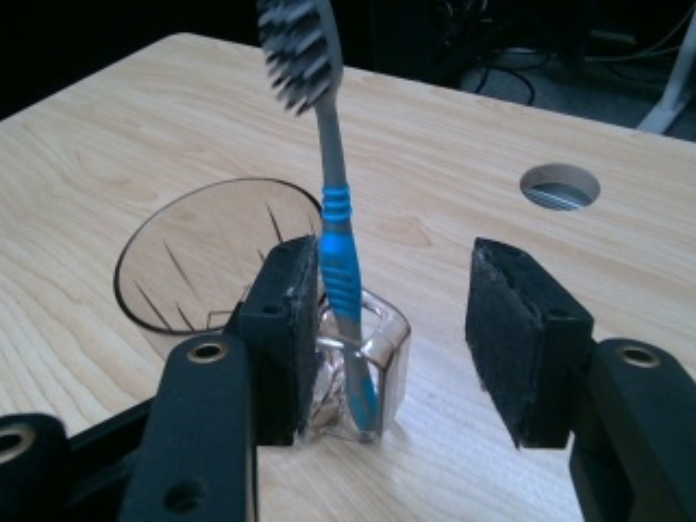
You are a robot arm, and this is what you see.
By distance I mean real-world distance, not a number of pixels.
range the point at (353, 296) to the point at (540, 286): 75mm
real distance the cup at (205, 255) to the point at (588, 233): 218mm
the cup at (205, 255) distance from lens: 207mm
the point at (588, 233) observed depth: 279mm
